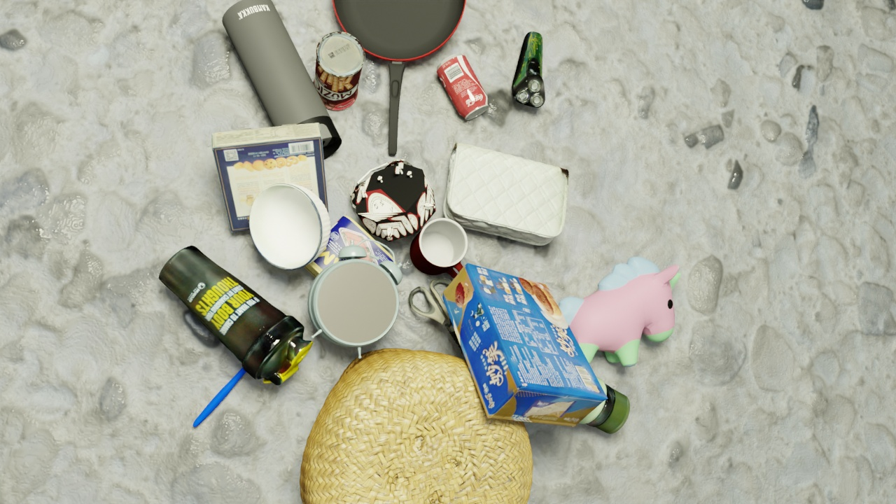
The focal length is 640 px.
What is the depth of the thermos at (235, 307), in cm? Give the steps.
Opposite edges: (162, 268), (299, 366)
Actual size across the line of sight ≈ 22.9 cm
Size in pixels = √((299 - 162)² + (366 - 268)²) = 168 px
Distance = focal length · actual size / size in pixels = 640 · 22.9 / 168 = 87.2 cm
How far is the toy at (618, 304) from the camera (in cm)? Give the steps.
Opposite edges: (573, 333), (678, 267)
Actual size across the line of sight ≈ 19.4 cm
Size in pixels = √((678 - 573)² + (333 - 267)²) = 124 px
Distance = focal length · actual size / size in pixels = 640 · 19.4 / 124 = 100.1 cm
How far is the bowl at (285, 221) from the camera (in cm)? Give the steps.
Opposite edges: (288, 183), (288, 269)
Actual size across the line of sight ≈ 11.9 cm
Size in pixels = 269 - 183 = 86 px
Distance = focal length · actual size / size in pixels = 640 · 11.9 / 86 = 88.6 cm
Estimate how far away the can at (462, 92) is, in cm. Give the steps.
Opposite edges: (448, 59), (478, 116)
Actual size across the line of sight ≈ 10.4 cm
Size in pixels = √((478 - 448)² + (116 - 59)²) = 64 px
Distance = focal length · actual size / size in pixels = 640 · 10.4 / 64 = 104.0 cm
